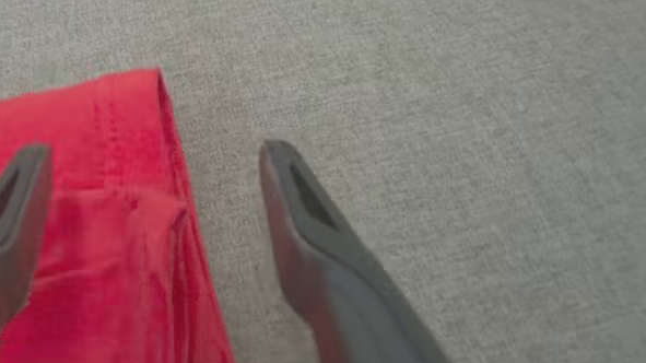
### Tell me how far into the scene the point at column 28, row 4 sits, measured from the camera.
181 mm or so.

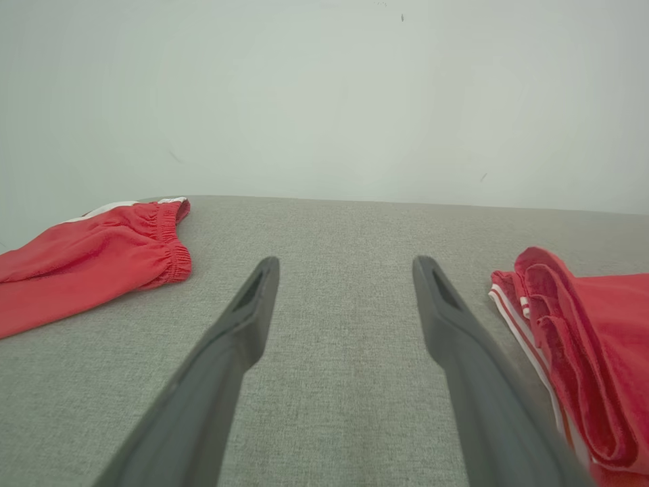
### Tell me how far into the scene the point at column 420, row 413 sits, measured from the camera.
191 mm or so.

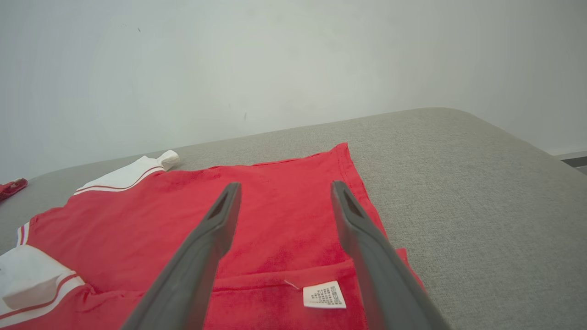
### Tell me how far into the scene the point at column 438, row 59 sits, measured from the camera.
527 mm or so.

